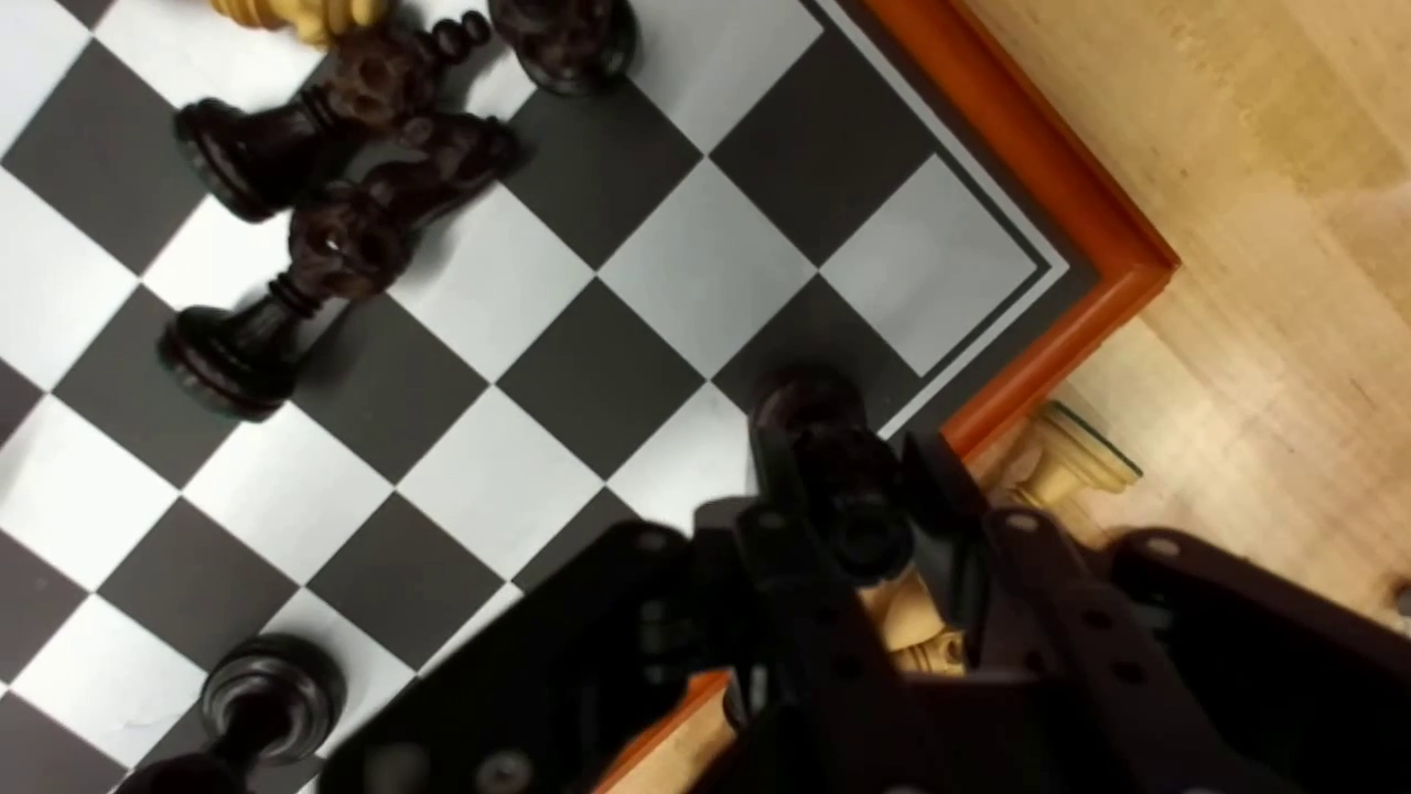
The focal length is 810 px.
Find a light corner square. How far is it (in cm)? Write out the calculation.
Location: (930, 265)
Opposite edges: (869, 323), (985, 211)
Apparent size = √((985 - 869)² + (323 - 211)²) = 161 px
Real size ≈ 4.0 cm
Distance = focal length × real size / apparent size = 810 × 4.0 / 161 = 20.1 cm
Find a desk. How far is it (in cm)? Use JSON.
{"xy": [1245, 365], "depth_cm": 23.7}
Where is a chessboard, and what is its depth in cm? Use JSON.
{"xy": [1029, 131], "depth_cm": 20.2}
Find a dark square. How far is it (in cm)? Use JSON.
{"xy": [844, 330], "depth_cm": 21.1}
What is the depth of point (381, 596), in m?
0.228
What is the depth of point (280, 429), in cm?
21.5
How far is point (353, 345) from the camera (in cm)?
21.0
